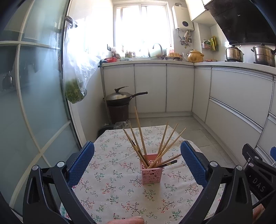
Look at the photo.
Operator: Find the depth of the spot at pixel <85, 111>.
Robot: ~84 cm.
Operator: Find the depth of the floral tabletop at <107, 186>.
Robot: ~33 cm.
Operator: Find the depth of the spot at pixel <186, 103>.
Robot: ~141 cm.
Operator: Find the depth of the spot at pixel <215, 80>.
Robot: ~81 cm.
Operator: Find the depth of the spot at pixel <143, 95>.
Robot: ~138 cm.
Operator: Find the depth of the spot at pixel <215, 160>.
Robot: ~66 cm.
